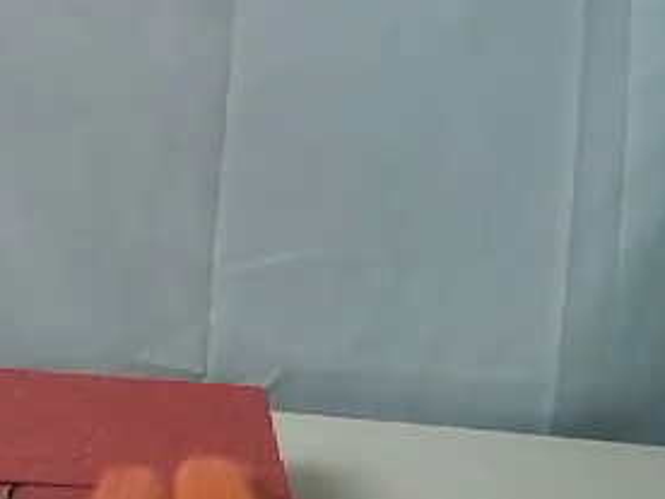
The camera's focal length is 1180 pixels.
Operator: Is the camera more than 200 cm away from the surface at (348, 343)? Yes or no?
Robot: No.
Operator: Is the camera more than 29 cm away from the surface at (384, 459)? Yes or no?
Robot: Yes.
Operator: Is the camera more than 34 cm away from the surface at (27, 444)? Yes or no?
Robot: Yes.
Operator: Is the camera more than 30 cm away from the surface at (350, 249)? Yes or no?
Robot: Yes.
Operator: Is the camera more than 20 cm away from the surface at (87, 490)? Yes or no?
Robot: Yes.
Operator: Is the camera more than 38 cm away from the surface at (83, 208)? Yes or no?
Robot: Yes.
